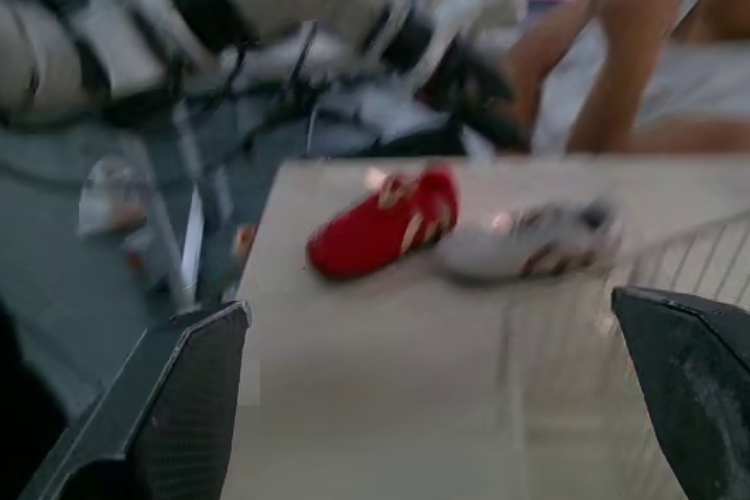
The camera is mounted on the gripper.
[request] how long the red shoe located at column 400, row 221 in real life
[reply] 0.16m
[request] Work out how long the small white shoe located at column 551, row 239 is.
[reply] 0.15m
